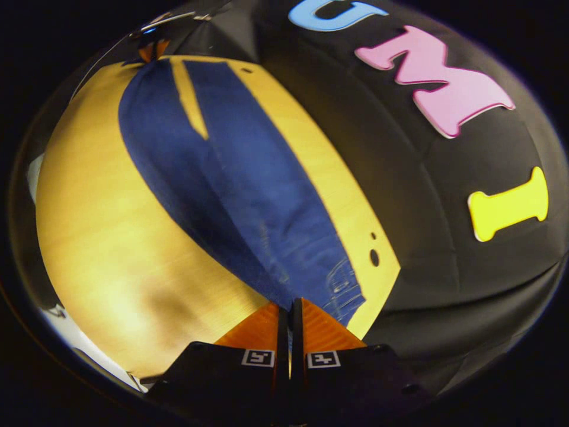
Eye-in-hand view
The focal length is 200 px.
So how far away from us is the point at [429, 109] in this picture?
Its depth is about 28.7 cm.
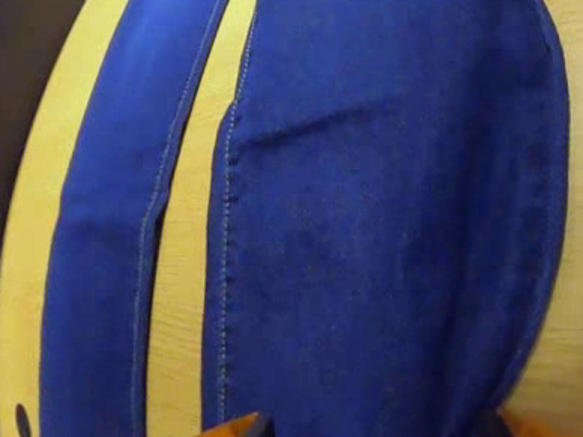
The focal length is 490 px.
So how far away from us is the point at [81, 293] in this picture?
Its depth is about 33.6 cm.
